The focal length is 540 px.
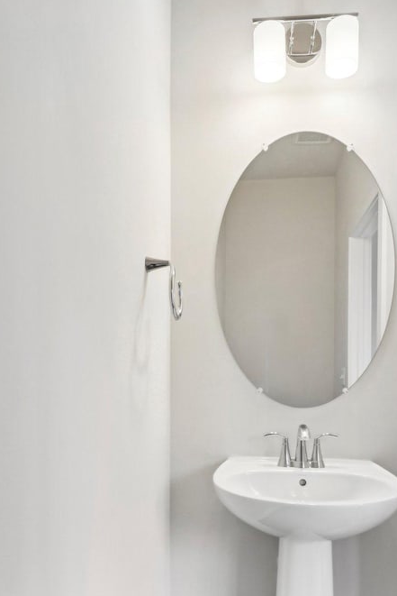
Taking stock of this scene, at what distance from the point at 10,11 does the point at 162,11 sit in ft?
3.90

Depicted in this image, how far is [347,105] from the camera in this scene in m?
1.82

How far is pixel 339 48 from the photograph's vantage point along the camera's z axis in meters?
1.74

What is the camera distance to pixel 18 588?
70 cm

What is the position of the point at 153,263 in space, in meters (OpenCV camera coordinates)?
(-0.12, -0.09, 1.46)

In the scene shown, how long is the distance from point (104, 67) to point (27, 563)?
3.04 feet

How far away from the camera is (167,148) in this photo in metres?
1.85

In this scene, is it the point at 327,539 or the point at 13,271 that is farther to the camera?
the point at 327,539

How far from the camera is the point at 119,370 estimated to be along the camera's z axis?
3.93 feet

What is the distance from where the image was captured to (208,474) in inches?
70.1

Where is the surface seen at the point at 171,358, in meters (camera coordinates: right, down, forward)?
(-0.09, 0.21, 1.84)

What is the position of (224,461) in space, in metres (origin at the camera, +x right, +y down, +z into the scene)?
(0.09, 0.54, 1.77)

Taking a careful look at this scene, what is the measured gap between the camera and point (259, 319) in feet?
5.98

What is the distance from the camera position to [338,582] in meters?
1.67

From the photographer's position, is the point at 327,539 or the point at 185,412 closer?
the point at 327,539

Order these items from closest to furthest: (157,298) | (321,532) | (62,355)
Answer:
(62,355) < (321,532) < (157,298)

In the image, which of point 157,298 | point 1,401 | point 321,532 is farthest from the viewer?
point 157,298

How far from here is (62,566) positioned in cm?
84

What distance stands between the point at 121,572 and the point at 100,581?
0.53 feet

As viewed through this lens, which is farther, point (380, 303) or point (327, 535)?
point (380, 303)

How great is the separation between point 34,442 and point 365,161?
4.77ft

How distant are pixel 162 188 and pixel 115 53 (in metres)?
0.55

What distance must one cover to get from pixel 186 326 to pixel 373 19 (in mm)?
1186
